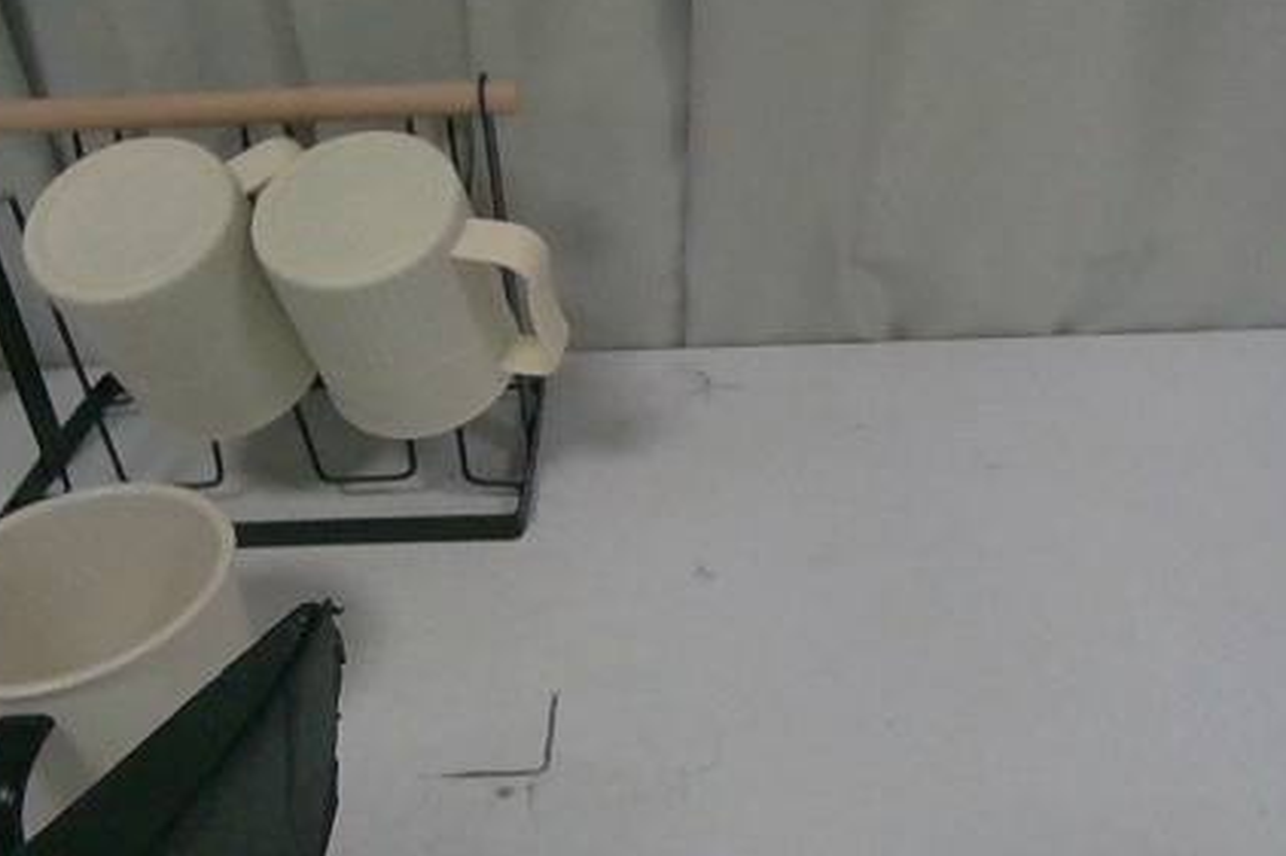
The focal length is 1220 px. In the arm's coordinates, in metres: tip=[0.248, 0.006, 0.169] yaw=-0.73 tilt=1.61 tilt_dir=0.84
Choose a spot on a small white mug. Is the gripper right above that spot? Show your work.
Small white mug: at (132, 245)
Spot straight below the gripper: below the picture
Offset right in the picture ≈ -0.199 m
Offset up in the picture ≈ 0.299 m
Picture right, in the arm's axes = (cos(yaw), sin(yaw)) = (cos(-0.73), sin(-0.73)) = (0.745, -0.667)
Picture up, in the arm's axes = (-sin(yaw), cos(yaw)) = (0.667, 0.745)
Move = offset right * picture right + offset up * picture up = -0.199 * (0.745, -0.667) + 0.299 * (0.667, 0.745) = (0.051, 0.355) m
New position = tip + move = (0.248, 0.006) + (0.051, 0.355) = (0.299, 0.361) m
Length of the move = sqrt(0.051^2 + 0.355^2) = 0.359 m
Lined up (within 0.02 m)? 0.359 >= 0.02, so no
